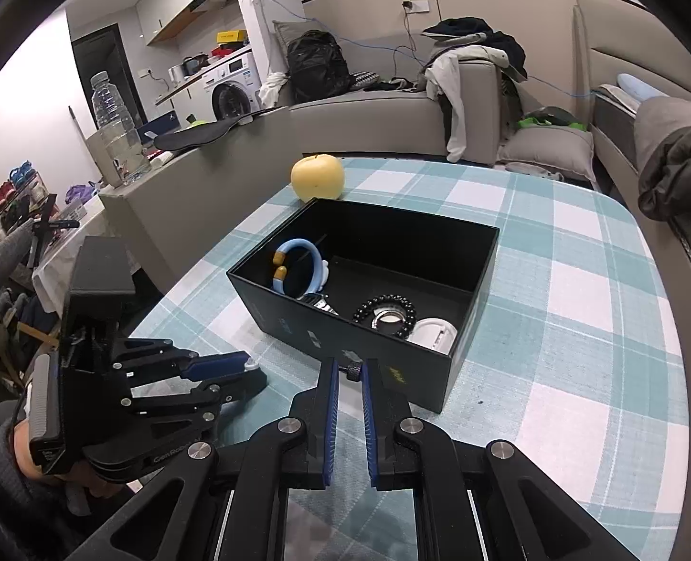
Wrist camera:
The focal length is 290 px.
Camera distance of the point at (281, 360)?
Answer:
roughly 0.235 m
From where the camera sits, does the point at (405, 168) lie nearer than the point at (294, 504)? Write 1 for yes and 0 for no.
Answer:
0
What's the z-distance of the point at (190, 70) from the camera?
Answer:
roughly 1.916 m
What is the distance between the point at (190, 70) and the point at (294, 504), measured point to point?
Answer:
roughly 3.071 m
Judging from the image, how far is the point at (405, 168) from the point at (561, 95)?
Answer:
roughly 1.597 m
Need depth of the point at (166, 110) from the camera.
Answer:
roughly 2.349 m
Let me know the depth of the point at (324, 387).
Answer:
roughly 0.099 m
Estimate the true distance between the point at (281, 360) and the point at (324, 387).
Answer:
roughly 0.146 m
